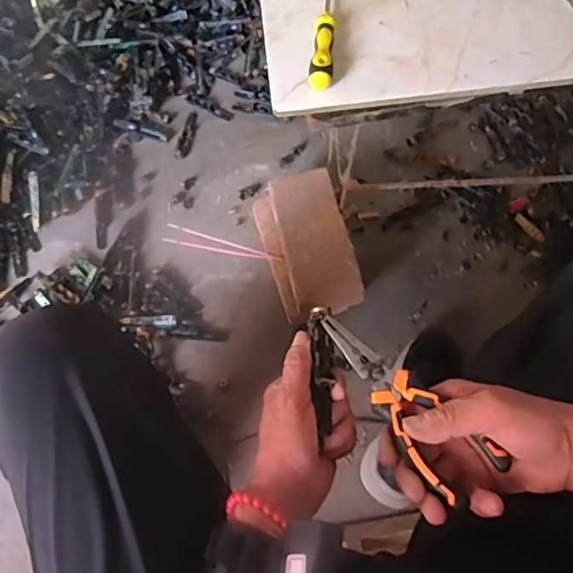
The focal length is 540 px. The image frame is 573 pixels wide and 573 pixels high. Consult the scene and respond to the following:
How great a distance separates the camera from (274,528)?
1.183 ft

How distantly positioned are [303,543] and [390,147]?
76.8 cm

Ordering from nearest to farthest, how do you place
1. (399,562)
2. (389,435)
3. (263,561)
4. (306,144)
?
(263,561)
(389,435)
(399,562)
(306,144)

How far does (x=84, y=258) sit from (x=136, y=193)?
0.146m

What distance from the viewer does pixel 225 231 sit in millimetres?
916

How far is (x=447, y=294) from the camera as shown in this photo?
0.883m

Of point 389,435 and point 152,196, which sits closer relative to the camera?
point 389,435

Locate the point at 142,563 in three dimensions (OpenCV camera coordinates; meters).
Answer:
(-0.092, 0.175, 0.348)

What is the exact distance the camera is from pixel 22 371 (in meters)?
0.380

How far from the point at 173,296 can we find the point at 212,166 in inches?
10.03

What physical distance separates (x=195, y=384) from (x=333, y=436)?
45.7 cm

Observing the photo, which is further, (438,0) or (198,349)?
(198,349)

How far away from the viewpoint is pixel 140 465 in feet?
1.250

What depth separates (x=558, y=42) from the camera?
50.0 centimetres

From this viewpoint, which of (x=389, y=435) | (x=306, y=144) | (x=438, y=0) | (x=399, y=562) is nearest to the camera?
(x=389, y=435)

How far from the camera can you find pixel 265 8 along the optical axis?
0.523 metres

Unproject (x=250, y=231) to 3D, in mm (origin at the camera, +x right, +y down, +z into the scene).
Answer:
(-61, -94, 916)

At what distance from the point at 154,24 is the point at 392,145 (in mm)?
511

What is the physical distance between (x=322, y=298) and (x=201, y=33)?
59.4 centimetres

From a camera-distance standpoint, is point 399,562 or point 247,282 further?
point 247,282

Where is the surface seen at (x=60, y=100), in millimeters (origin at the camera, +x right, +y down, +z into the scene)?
(-398, -328, 919)

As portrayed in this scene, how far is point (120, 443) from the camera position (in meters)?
0.376

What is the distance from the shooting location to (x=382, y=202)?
94.7cm
